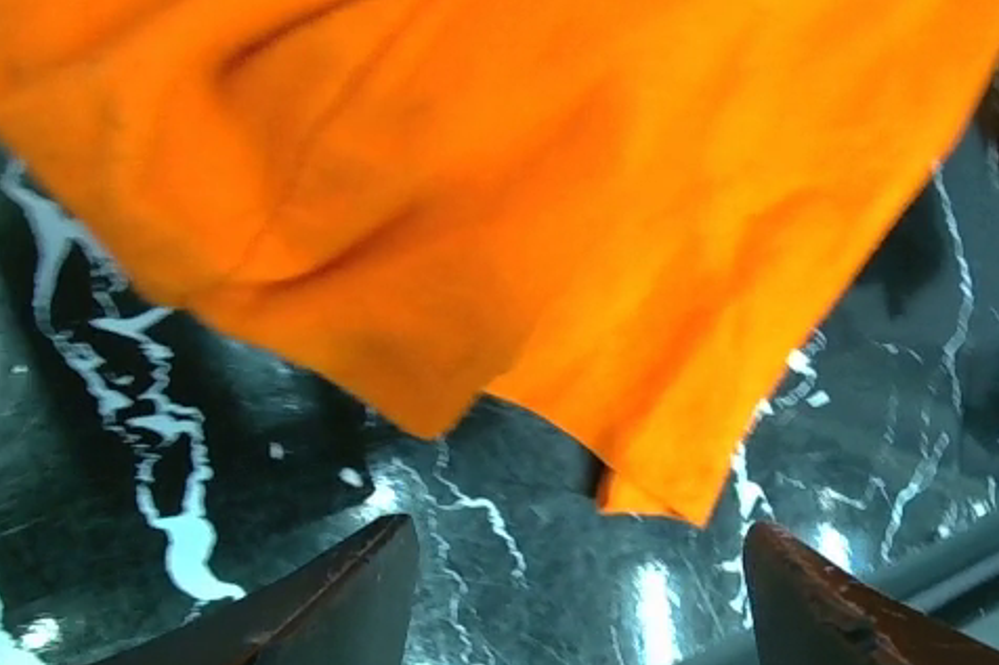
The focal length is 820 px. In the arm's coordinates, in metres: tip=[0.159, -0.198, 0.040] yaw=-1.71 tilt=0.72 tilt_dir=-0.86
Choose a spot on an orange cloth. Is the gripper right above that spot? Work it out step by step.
Orange cloth: at (567, 170)
Going straight down, the gripper lands at: (506, 485)
Error right in the picture ≈ -0.006 m (measured parallel to the ground, though from here the point appears right of the landing spot)
Error up in the picture ≈ 0.066 m
Picture right, in the arm's axes = (cos(yaw), sin(yaw)) = (cos(-1.71), sin(-1.71)) = (-0.139, -0.990)
Picture up, in the arm's axes = (-sin(yaw), cos(yaw)) = (0.990, -0.139)
Move = error right × picture right + error up × picture up = -0.006 × (-0.139, -0.990) + 0.066 × (0.990, -0.139) = (0.066, -0.003) m
Goal = tip + move = (0.159, -0.198) + (0.066, -0.003) = (0.225, -0.201) m
Distance to move = √(0.066² + (-0.003)²) = 0.066 m
Lined up (within 0.02 m)? 0.066 ≥ 0.02, so no
